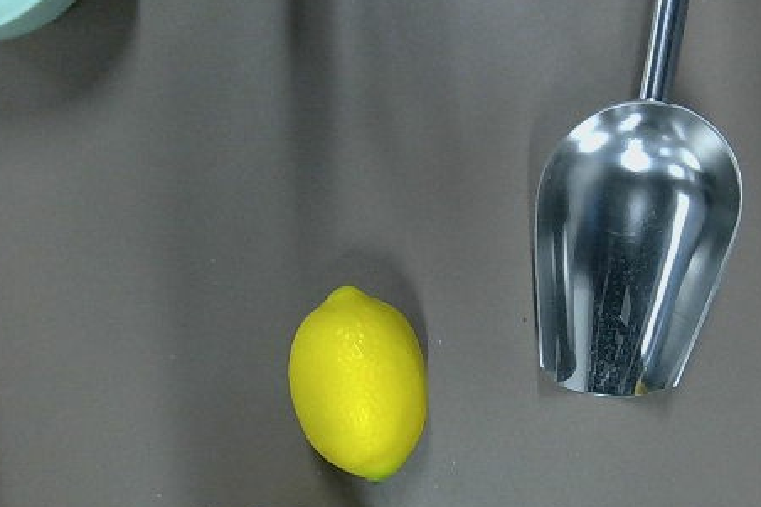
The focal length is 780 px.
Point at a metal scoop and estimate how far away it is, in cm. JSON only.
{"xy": [637, 245], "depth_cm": 37.7}
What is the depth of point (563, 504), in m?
0.412
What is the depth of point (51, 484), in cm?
40.9
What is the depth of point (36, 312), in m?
0.406
